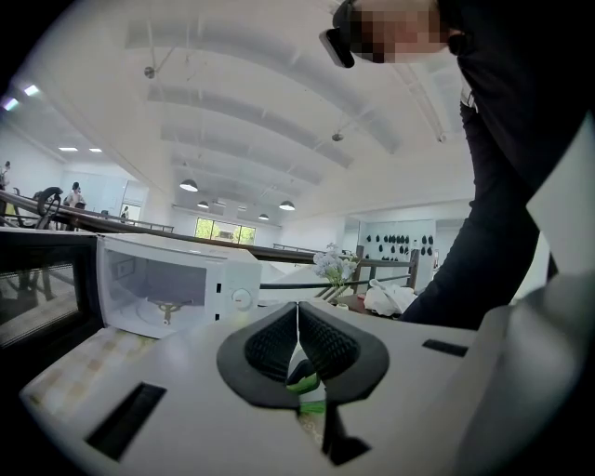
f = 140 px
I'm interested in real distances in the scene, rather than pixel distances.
The direct distance between pixel column 419, row 236 and pixel column 272, row 215 works out to 18.5 feet.
Depth comparison of pixel column 188, row 327 and pixel column 419, row 236: the farther is pixel column 419, row 236.
Pixel column 272, row 215 appears at a camera distance of 20.7 feet.
